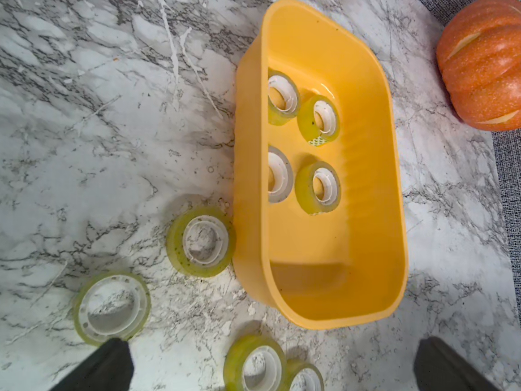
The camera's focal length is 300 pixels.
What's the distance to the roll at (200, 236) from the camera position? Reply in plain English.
It's about 22.2 centimeters away.
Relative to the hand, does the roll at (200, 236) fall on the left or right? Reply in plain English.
It's left for the roll at (200, 236).
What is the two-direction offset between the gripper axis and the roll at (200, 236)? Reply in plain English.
Move the gripper 4.9 centimeters to the left and 4.6 centimeters down.
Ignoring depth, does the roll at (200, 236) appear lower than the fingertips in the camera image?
No.
